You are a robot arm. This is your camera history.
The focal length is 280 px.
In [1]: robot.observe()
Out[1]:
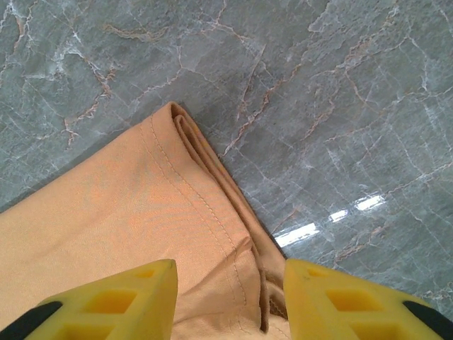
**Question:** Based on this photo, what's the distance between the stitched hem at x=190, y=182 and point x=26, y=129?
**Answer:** Around 9.3 centimeters, point to point.

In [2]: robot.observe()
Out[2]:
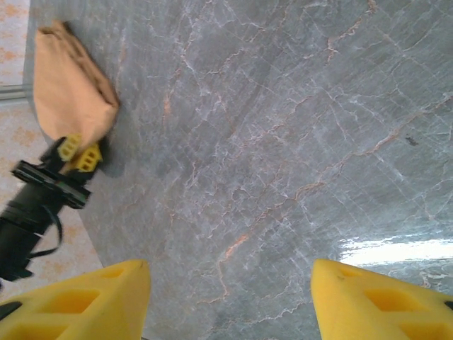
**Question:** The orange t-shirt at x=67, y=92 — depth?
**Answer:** 42.7 centimeters, roughly.

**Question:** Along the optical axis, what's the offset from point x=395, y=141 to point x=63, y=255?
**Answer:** Roughly 53.8 centimeters farther from the camera.

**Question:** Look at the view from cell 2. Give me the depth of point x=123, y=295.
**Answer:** It's about 7.2 centimeters away.

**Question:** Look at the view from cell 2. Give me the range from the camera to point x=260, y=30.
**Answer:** Approximately 20.5 centimeters.

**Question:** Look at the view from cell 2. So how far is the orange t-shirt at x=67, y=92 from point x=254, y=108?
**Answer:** Roughly 34.3 centimeters.

